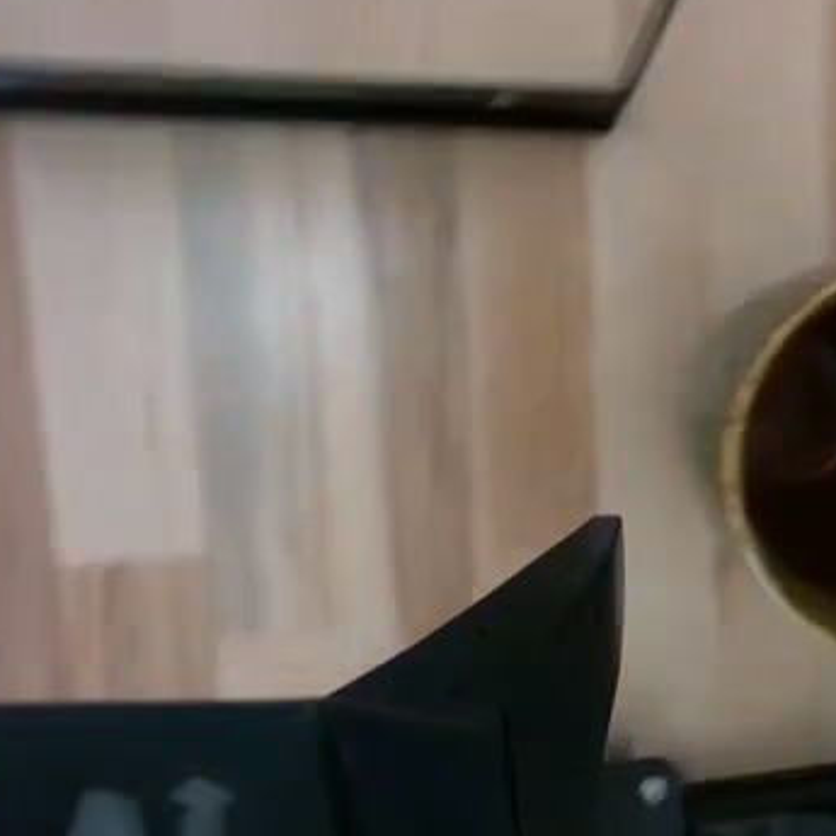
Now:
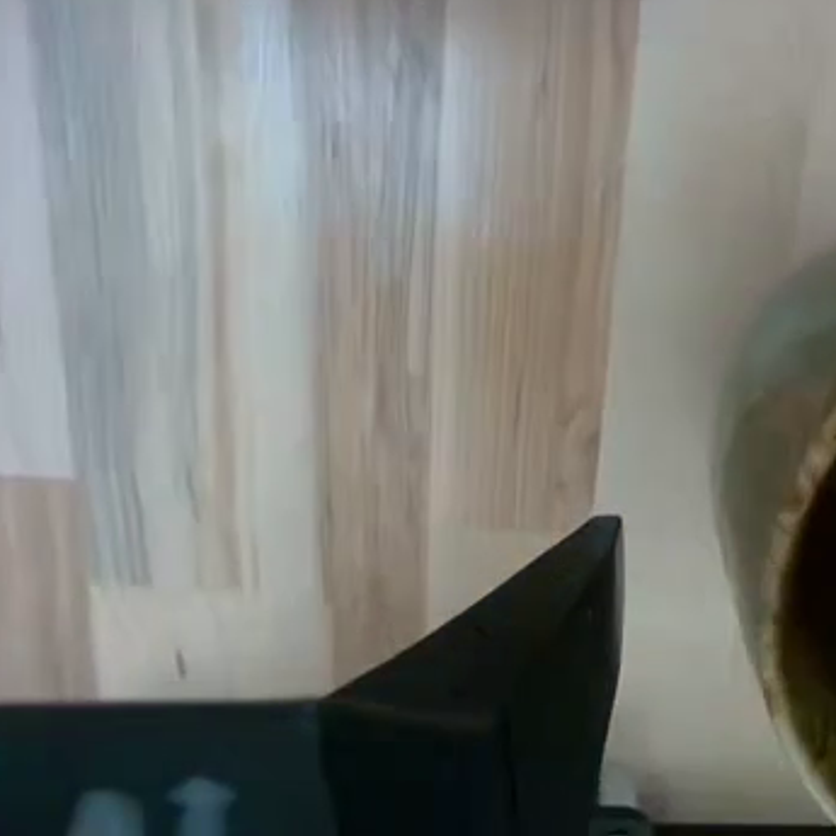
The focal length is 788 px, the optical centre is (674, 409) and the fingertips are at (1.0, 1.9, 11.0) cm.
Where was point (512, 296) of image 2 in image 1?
[522, 375]
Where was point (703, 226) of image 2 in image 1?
[650, 306]
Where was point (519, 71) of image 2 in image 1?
[513, 223]
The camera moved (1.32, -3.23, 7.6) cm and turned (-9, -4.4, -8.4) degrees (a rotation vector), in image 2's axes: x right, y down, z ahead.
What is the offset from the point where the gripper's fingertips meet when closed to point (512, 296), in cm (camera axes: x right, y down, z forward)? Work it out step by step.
Match in image 1: (522, 375)
Lens distortion: small
Corrected for the turn = (522, 375) rotated by (9, 4.4, 8.4) degrees = (597, 233)
Disparity in x = 597 - 512 = 85 px
Pixels from centre = 597 - 674 = -77 px
Depth = (focal length * move right - pixels from centre * move ahead) / disparity = (788 * 1.32 - (-77) * 7.6) / 85 = (1040.16 - (-585.2)) / 85 = 1625.36 / 85 = 19.1 cm
Right of the camera = (x - centre x) * depth / focal length = (512 - 674) * 19.1 / 788 = -3.9 cm
Down from the camera = (y - centre y) * depth / focal length = (296 - 409) * 19.1 / 788 = -2.7 cm
From the fingertips = (right, down, depth) - fingertips = (-3.9, -2.7, 19.1) - (1.0, 1.9, 11.0) = (-4.9, -4.6, 8.1) cm
Between the fingers? no
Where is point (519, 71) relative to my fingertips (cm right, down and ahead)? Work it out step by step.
Match in image 1: (513, 223)
Lens distortion: small
Corrected for the turn = (513, 223) rotated by (9, 4.4, 8.4) degrees = (607, 71)
Disparity in x = 607 - 519 = 88 px
Pixels from centre = 607 - 674 = -67 px
Depth = (focal length * move right - pixels from centre * move ahead) / disparity = (788 * 1.32 - (-67) * 7.6) / 88 = (1040.16 - (-509.2)) / 88 = 1549.36 / 88 = 17.6 cm
Right of the camera = (x - centre x) * depth / focal length = (519 - 674) * 17.6 / 788 = -3.5 cm
Down from the camera = (y - centre y) * depth / focal length = (71 - 409) * 17.6 / 788 = -7.5 cm
From the fingertips = (right, down, depth) - fingertips = (-3.5, -7.5, 17.6) - (1.0, 1.9, 11.0) = (-4.5, -9.4, 6.6) cm
Between the fingers? no
